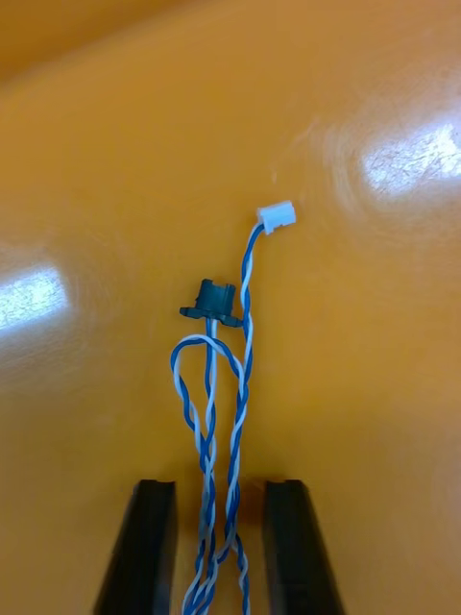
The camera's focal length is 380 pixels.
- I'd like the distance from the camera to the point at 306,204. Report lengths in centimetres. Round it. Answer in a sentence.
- The distance between the lens and the point at 306,204 is 10 centimetres.
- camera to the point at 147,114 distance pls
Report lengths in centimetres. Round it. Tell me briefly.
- The point at 147,114 sits 10 centimetres from the camera.
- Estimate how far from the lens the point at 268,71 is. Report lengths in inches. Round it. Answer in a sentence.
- The camera sees the point at 268,71 at a depth of 4 inches.
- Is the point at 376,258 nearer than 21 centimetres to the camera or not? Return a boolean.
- True
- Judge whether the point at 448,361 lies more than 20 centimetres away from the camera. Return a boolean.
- False
